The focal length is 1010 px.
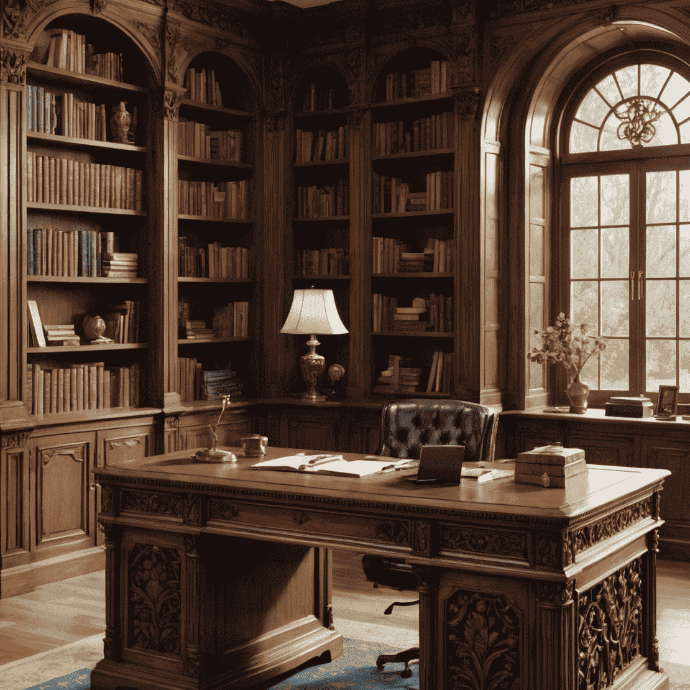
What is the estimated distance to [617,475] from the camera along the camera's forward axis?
3.53 metres

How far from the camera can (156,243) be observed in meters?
6.10

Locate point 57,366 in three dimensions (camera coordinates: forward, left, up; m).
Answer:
(5.87, 1.67, -0.13)

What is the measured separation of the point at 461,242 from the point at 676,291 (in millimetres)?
1369

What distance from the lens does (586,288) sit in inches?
258

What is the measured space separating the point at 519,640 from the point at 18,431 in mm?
3202

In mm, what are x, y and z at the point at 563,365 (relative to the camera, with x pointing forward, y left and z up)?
(6453, -1399, -134)

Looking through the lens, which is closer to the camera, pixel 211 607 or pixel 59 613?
pixel 211 607

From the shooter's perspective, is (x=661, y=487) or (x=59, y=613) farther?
(x=59, y=613)

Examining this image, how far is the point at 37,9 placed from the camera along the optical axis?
17.6ft

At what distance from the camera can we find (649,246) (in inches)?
250

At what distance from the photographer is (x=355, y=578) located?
555 cm

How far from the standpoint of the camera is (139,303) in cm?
618

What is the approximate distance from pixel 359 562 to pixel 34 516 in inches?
75.8

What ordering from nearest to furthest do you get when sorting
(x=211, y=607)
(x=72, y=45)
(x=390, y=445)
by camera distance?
(x=211, y=607)
(x=390, y=445)
(x=72, y=45)

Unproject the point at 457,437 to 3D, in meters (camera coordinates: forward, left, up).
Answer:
(4.31, -0.48, -0.40)

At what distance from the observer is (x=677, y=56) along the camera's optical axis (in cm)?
619

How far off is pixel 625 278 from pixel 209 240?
2.75 meters

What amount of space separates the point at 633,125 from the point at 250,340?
2.84 m

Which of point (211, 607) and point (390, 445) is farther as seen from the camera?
point (390, 445)

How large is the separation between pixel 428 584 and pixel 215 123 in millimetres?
4607

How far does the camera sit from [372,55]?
6.60m

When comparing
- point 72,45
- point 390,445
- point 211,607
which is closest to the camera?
point 211,607
